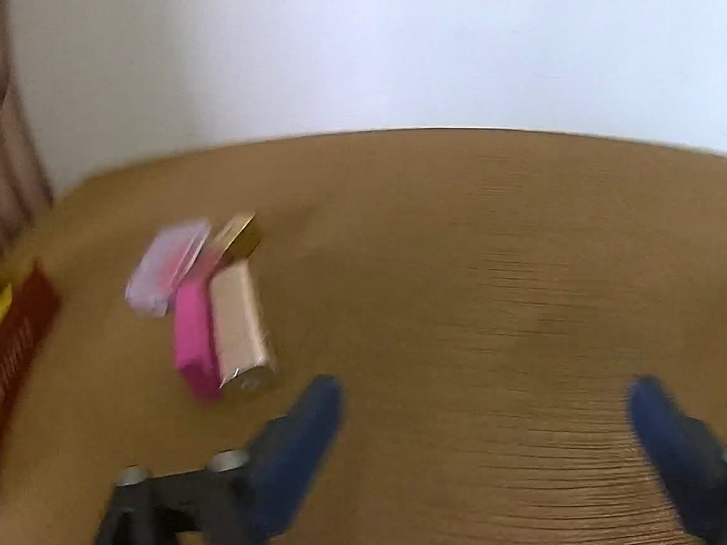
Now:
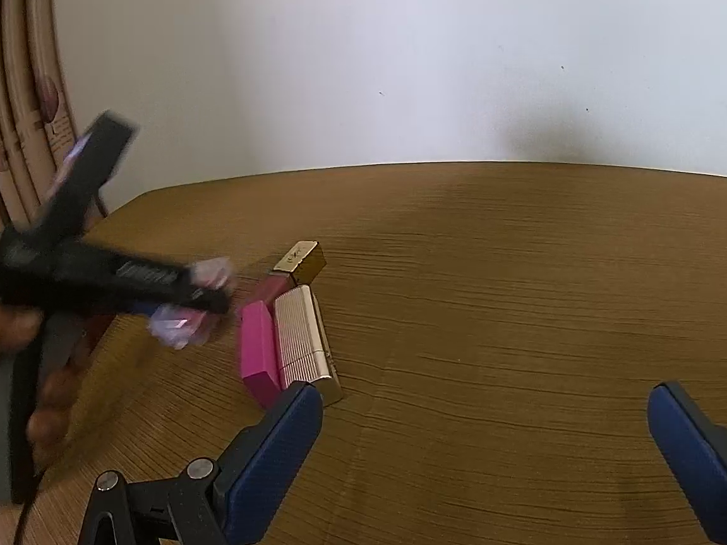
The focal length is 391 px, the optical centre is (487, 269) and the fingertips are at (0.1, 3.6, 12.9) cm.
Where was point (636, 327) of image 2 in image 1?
[589, 300]
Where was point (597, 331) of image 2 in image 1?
[548, 304]
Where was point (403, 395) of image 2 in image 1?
[346, 378]
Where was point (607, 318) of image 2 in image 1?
[558, 291]
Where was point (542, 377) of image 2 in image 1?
[493, 355]
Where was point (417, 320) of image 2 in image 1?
[355, 297]
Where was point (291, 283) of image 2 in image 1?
[226, 261]
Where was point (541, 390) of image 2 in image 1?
[492, 369]
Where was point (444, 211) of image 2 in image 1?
[385, 180]
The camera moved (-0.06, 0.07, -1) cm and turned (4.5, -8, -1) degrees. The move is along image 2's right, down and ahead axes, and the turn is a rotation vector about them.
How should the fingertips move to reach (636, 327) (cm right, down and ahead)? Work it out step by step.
Match in image 1: (589, 300)
Lens distortion: too large to triangulate
Depth ≈ 16.1 cm
Right of the camera ≈ 6.5 cm
Down from the camera ≈ 2.5 cm
From the fingertips = (right, down, depth) - fingertips = (6.5, 2.5, 16.1) - (0.1, 3.6, 12.9) = (6.4, -1.1, 3.2) cm
If I closed now, would that point be between the fingertips? no
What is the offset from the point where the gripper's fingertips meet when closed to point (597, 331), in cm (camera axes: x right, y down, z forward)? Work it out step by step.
Match in image 1: (548, 304)
Lens distortion: small
With the camera's turn undone = (548, 304) rotated by (-4.5, 8, 1) degrees = (606, 339)
Disparity in x = 606 - 597 = 9 px, too small to triangulate
Depth ≈ 16.1 cm
Right of the camera ≈ 4.7 cm
Down from the camera ≈ 2.6 cm
From the fingertips = (right, down, depth) - fingertips = (4.7, 2.6, 16.1) - (0.1, 3.6, 12.9) = (4.6, -1.0, 3.2) cm
If I closed now, would that point be between the fingertips? no
